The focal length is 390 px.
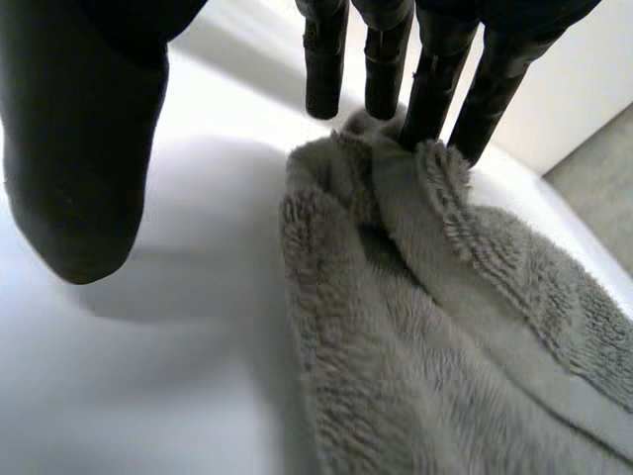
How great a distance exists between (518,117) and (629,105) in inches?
7.96

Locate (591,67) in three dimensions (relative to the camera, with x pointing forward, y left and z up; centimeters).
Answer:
(59.9, -43.3, 25.9)

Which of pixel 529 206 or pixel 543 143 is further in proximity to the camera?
pixel 543 143

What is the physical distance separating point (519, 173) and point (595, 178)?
0.537 ft

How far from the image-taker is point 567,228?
56.4 cm

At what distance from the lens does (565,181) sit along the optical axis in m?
0.723

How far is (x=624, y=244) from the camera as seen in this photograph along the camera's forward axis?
0.610 metres

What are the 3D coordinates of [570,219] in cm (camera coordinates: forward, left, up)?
(62.2, -41.4, 2.4)

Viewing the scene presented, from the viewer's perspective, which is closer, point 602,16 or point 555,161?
point 602,16

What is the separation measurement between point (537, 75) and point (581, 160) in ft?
0.706

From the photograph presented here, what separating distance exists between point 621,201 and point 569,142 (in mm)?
136

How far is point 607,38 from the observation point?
0.569 metres

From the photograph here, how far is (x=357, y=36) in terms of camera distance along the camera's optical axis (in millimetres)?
519

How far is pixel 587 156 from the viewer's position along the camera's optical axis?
0.701 m

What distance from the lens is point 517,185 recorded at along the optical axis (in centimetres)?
56.3

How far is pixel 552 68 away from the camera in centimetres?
59.0
